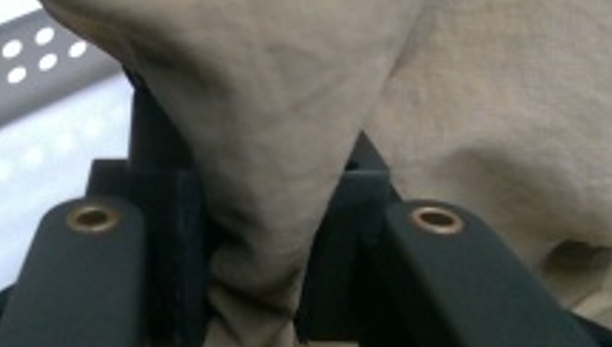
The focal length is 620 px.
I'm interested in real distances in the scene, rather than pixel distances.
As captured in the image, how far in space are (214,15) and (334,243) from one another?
0.126ft

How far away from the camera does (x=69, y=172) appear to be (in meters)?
0.253

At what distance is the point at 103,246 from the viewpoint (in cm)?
7.3

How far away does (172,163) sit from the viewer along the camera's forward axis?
8.6 centimetres

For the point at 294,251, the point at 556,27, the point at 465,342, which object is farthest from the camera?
the point at 556,27

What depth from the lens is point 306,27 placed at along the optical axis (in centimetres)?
7.5

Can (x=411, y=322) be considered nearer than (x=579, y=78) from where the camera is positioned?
Yes

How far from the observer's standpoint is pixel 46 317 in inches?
2.35

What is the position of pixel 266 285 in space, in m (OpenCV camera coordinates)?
(-0.006, 0.017, 0.091)

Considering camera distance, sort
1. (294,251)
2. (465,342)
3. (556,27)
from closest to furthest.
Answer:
(465,342) < (294,251) < (556,27)

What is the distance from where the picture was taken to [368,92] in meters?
0.086

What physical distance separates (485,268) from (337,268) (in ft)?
0.076

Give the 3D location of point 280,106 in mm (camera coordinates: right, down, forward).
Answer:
(-3, -8, 77)

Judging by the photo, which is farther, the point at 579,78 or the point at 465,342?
the point at 579,78

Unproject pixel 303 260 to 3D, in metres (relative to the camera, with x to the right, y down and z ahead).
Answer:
(-0.001, 0.013, 0.091)

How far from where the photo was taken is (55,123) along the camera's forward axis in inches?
10.30

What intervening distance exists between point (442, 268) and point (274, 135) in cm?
2.5

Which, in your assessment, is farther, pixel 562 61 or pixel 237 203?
pixel 562 61

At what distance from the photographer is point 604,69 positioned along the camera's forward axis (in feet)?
0.425

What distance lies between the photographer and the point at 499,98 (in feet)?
0.417

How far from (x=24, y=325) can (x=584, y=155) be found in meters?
0.116

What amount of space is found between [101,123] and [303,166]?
208 mm

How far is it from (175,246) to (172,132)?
0.016 meters
